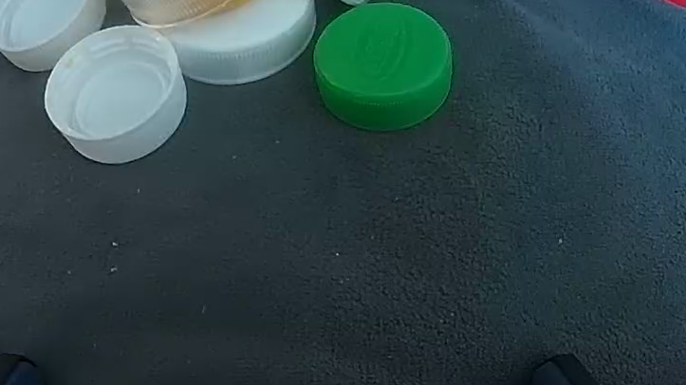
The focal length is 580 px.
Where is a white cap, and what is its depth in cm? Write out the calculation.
Location: (117, 94)
Edges: (64, 138), (175, 50)
Span in pixels = √((175 - 64)² + (138 - 50)²) = 142 px
True span ≈ 2.9 cm
Distance from the camera = focal length · true span / span in pixels = 580 · 2.9 / 142 = 11.8 cm
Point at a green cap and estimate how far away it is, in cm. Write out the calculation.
Location: (380, 67)
Edges: (313, 72), (453, 62)
Span in pixels = √((453 - 313)² + (72 - 62)²) = 140 px
True span ≈ 2.9 cm
Distance from the camera = focal length · true span / span in pixels = 580 · 2.9 / 140 = 12.0 cm
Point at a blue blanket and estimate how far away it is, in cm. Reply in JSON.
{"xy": [296, 256], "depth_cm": 11.1}
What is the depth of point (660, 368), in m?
0.099
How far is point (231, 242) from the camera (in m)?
0.113
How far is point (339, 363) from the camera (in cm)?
10.3
